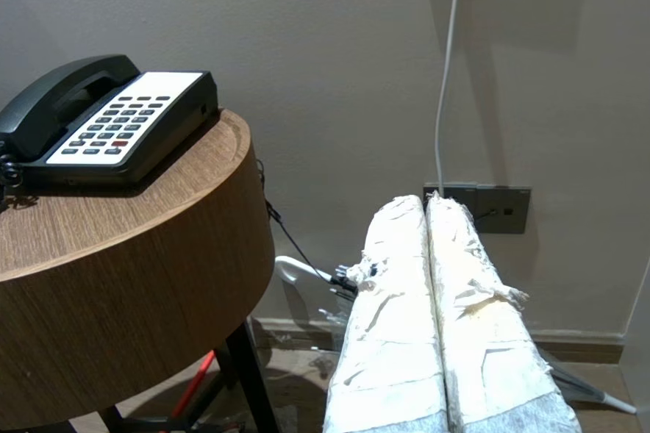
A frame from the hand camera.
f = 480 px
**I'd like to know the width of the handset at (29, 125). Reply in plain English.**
To fit around the handset at (29, 125), the fingers should spread 50 millimetres.

